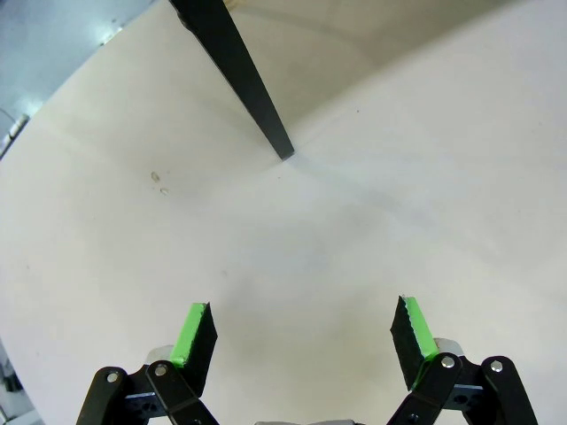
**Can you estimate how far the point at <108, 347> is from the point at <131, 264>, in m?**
0.083

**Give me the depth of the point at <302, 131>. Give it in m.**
0.225

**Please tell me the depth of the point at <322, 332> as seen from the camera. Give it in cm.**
21.3

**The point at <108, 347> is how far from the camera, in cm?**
23.8

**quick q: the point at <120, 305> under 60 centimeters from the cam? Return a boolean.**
True

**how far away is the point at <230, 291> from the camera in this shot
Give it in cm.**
22.4

